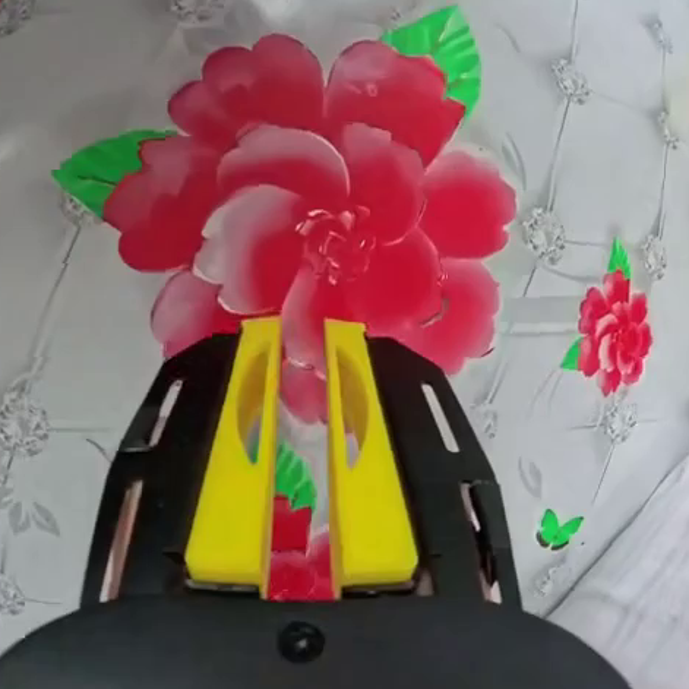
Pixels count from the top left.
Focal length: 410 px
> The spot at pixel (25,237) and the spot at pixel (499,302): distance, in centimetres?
Around 25.6 centimetres.
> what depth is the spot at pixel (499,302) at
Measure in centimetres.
Around 22.4 centimetres.
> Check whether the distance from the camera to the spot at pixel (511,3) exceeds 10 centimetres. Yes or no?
Yes.
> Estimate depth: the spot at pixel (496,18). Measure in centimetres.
Around 21.3 centimetres.
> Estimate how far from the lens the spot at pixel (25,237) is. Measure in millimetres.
Around 163 millimetres.
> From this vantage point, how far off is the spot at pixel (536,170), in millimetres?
Around 223 millimetres.
